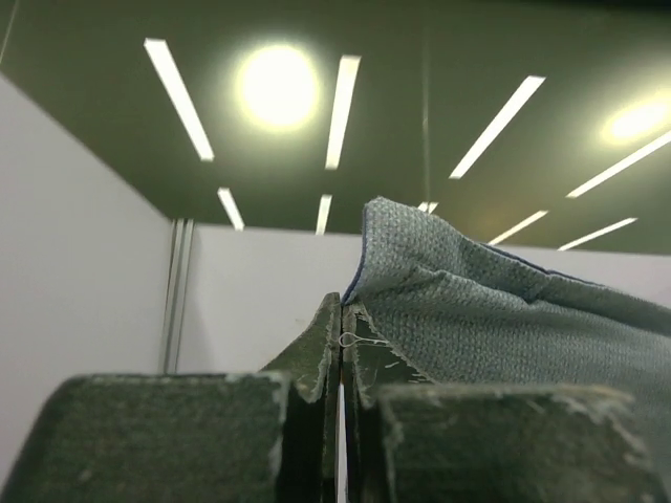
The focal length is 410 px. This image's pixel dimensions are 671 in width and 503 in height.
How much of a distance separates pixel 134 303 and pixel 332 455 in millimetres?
732

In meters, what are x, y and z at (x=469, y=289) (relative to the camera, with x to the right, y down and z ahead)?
(0.050, 0.015, 0.160)

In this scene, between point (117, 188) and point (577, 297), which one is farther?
point (117, 188)

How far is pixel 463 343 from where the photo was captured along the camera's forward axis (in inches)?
6.31

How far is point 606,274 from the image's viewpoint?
90.7 cm

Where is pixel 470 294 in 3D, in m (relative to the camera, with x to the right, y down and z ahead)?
(0.050, 0.017, 0.159)

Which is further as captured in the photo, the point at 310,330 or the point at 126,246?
the point at 126,246

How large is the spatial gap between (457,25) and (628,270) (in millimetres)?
905

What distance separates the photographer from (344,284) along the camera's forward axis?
0.91m

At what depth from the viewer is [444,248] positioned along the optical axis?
0.16 m

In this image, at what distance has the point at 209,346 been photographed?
846 mm

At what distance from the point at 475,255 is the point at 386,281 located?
45 millimetres

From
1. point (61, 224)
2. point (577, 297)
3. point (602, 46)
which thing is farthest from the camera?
point (602, 46)

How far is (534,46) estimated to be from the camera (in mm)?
1315

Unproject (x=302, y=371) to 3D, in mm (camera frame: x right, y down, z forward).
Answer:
(-8, 24, 81)

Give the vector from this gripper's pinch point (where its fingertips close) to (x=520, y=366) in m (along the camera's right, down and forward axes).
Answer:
(0.072, 0.027, 0.017)

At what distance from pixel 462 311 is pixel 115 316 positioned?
2.056ft

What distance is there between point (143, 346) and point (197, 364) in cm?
13.6

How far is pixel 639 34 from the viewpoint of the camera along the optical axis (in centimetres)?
125.8

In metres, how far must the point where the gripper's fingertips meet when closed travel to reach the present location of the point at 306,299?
0.75

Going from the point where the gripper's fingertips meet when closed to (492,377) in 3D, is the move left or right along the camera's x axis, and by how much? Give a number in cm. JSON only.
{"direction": "right", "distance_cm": 5.9}

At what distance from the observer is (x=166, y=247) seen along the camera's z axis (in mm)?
845

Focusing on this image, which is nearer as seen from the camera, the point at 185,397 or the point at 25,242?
the point at 185,397

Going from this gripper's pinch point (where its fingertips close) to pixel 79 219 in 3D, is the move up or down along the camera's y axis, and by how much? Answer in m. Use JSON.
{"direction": "up", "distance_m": 0.063}

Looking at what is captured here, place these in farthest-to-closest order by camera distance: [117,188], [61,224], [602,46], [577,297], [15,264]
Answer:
[602,46] → [117,188] → [61,224] → [15,264] → [577,297]

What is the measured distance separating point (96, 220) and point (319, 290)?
45.6 cm

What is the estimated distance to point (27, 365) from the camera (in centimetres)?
43.8
